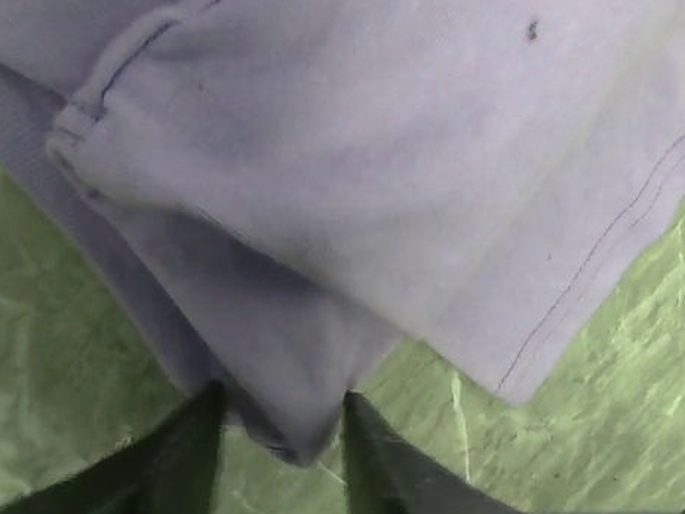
- gripper pushed 40 mm where it points... still short of the lavender cloth at pixel [307, 171]?
= no
- Exercise: find the lateral displacement from the fingertips to the lavender cloth at pixel [307, 171]. I need it in mm.
= 7 right
